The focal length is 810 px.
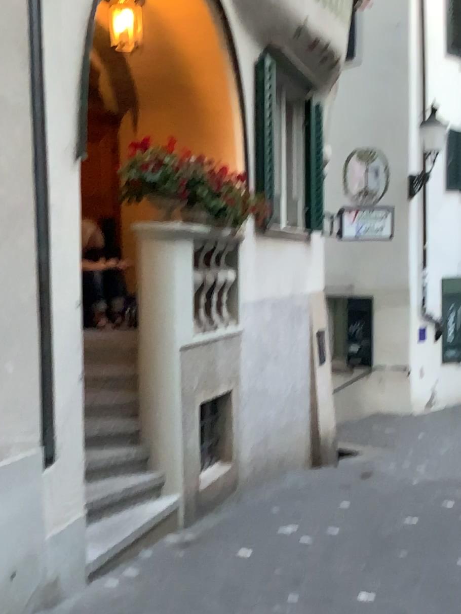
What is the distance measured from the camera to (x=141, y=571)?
4768 mm

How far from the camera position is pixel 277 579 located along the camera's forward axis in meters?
4.63

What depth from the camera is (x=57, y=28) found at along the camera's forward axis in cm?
429

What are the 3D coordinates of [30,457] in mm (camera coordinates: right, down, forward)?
(-999, 755, 4062)

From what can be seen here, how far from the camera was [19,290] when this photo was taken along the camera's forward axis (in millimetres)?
3956

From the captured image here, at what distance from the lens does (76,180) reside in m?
4.51

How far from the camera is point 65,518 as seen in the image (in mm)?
4381

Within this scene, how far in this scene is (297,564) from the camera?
4.86 meters

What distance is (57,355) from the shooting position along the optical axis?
4.28 metres

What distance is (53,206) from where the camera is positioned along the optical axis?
4.22 m
